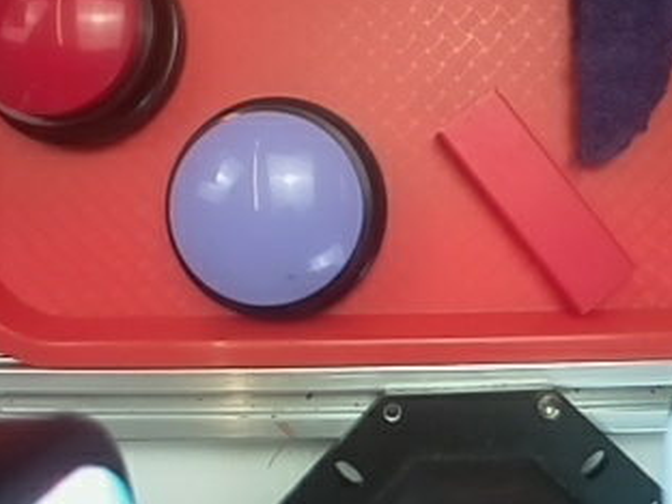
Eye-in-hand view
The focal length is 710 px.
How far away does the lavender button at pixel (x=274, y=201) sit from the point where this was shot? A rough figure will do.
25 cm.
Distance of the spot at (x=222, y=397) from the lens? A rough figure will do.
29 cm.
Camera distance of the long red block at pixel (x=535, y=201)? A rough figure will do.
26 cm.
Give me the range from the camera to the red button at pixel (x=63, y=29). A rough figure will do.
26 cm.
